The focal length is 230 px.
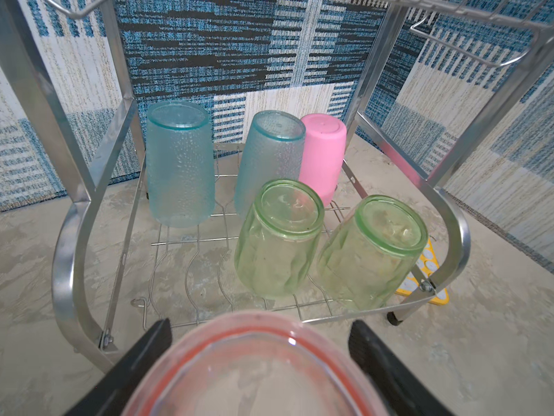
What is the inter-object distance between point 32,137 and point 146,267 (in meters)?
0.23

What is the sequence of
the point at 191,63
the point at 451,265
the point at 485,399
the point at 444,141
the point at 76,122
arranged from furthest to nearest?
the point at 444,141
the point at 191,63
the point at 76,122
the point at 485,399
the point at 451,265

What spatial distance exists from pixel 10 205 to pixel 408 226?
51.2 centimetres

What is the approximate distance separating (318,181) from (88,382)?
1.002 ft

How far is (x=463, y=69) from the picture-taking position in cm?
48.4

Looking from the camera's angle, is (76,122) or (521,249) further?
(521,249)

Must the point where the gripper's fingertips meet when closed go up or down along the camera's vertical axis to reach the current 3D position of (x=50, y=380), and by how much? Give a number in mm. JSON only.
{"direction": "down", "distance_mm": 98}

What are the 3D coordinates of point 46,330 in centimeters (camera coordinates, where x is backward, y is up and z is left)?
(-21.8, -11.6, 23.2)

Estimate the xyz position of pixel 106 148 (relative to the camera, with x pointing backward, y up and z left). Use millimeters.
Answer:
(-188, 48, 148)

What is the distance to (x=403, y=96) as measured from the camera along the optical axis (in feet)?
1.91

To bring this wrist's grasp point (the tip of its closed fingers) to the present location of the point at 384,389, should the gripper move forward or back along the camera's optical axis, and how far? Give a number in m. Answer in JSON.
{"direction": "back", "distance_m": 0.022}

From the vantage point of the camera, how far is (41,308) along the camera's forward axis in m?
0.23

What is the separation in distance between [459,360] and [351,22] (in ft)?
1.87

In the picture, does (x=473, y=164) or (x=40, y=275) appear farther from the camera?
(x=473, y=164)

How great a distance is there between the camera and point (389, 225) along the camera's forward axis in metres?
0.21

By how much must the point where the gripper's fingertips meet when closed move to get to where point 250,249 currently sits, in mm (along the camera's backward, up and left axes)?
(-114, 14, 17)

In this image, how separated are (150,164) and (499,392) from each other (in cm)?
44.3

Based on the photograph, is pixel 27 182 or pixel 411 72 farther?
pixel 411 72

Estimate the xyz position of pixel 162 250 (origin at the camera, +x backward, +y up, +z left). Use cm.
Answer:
(-30.3, -5.3, 15.5)

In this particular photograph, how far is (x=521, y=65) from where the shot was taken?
0.581ft

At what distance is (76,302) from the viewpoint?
0.13m

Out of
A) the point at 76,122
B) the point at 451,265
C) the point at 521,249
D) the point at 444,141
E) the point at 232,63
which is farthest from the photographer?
the point at 444,141

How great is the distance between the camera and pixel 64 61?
261mm

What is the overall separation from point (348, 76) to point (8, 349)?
28.50 inches

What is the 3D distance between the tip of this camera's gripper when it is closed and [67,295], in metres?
0.12

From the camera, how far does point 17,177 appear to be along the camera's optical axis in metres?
0.30

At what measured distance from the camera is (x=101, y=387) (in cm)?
6.0
